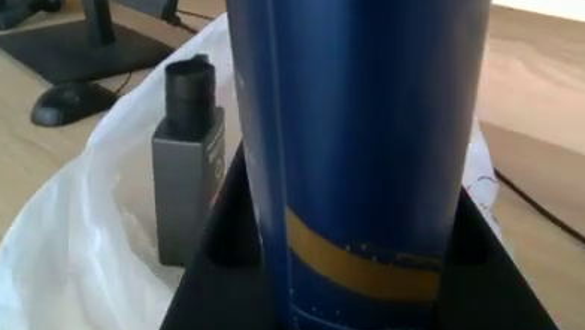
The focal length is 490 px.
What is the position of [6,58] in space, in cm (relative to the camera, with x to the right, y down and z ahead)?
(-39.2, -14.5, 65.8)

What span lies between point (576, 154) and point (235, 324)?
1.805 ft

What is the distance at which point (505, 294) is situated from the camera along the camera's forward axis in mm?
75

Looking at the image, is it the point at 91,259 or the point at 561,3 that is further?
the point at 561,3

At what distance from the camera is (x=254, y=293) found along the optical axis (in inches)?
2.99

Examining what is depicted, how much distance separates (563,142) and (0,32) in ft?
2.64

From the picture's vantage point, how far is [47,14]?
2.670 ft

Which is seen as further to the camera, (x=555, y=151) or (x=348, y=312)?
(x=555, y=151)

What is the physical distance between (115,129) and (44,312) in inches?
5.20

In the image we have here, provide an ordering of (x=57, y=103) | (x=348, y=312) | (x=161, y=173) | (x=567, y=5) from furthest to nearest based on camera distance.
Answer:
1. (x=57, y=103)
2. (x=567, y=5)
3. (x=161, y=173)
4. (x=348, y=312)

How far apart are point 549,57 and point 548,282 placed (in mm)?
264

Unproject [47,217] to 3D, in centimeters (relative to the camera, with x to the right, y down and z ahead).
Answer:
(-11.5, 2.4, 22.9)

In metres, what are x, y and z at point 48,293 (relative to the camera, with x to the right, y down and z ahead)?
(-0.103, 0.054, 0.208)

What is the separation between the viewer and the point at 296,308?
0.225 feet

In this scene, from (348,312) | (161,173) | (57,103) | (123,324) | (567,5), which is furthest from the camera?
(57,103)

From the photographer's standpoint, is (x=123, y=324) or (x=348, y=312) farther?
(x=123, y=324)

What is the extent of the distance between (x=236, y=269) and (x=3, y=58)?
0.71 m

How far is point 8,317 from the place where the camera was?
0.18m

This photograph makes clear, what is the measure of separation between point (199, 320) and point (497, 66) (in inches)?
21.45

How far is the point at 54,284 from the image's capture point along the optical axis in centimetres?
21.3

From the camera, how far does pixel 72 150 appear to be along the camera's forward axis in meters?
0.47

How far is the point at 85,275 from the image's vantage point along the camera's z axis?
0.764 feet

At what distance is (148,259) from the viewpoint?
0.32 meters
